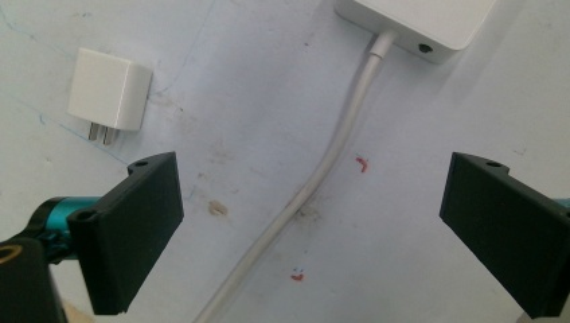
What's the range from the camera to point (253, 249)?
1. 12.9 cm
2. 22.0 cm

2. 22.0 cm

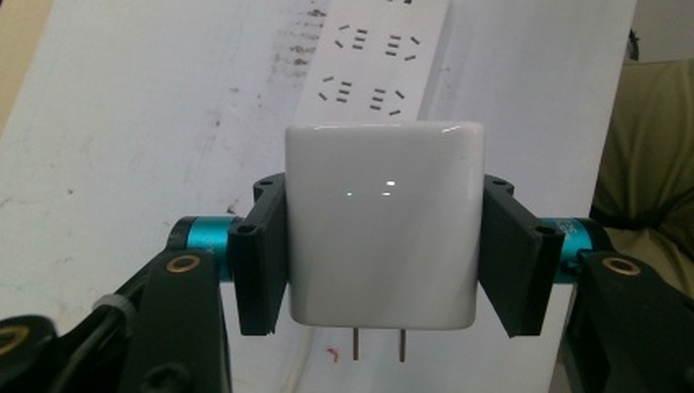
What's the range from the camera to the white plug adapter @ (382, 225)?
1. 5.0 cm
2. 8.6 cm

2. 8.6 cm

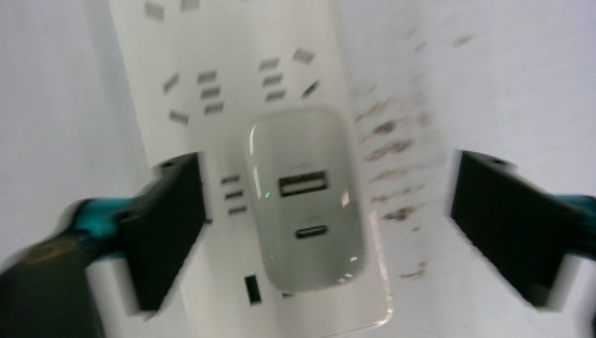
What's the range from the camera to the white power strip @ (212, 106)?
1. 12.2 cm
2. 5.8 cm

1. 12.2 cm

